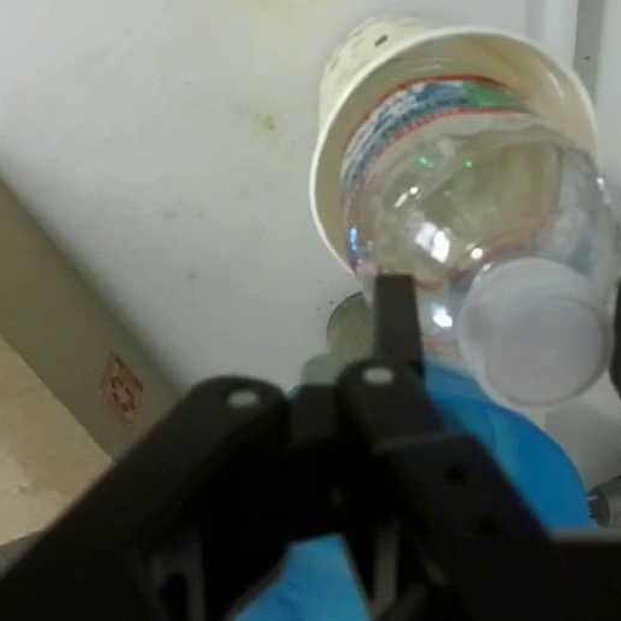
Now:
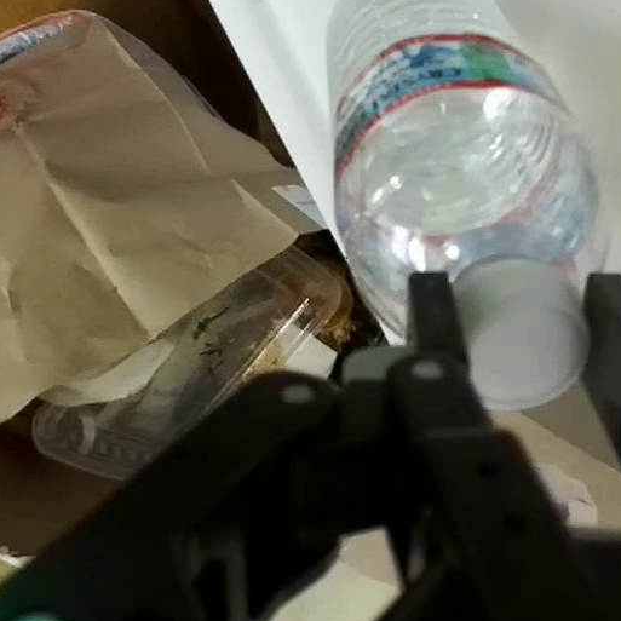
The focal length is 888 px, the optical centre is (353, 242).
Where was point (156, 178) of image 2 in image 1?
out of view
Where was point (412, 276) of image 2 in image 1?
moved
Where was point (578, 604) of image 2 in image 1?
on the gripper
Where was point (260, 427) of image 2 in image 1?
on the gripper
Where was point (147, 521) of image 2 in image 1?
on the gripper
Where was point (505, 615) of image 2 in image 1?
on the gripper
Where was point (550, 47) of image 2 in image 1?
out of view
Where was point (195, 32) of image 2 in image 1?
out of view
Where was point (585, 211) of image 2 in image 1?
moved
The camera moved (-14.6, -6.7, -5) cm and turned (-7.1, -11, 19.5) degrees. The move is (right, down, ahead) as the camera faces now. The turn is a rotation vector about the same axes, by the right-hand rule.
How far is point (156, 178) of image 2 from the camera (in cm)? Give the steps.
In image 1: out of view, so can't triangulate
Depth ≈ 61.0 cm
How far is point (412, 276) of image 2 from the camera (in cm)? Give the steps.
In image 1: it moved, so can't triangulate
Depth ≈ 16.3 cm
